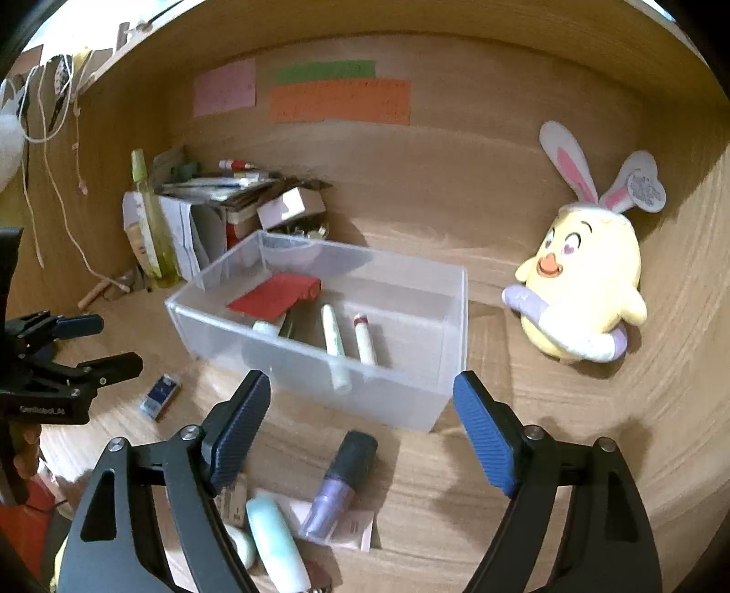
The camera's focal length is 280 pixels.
> Need depth of the spot at (205,340) from the camera. Answer in centimeters.
Around 23.1 centimeters
> What's the z-distance of the spot at (212,216) from the camera, in centimeters?
Around 32.6 centimeters
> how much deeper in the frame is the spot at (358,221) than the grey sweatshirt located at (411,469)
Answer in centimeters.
I don't see the grey sweatshirt anywhere in the frame.
> what depth is the purple bottle at
Answer in centimeters.
Around 15.4 centimeters
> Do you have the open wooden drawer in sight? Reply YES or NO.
NO
> Does this frame include the orange note? Reply YES or NO.
YES
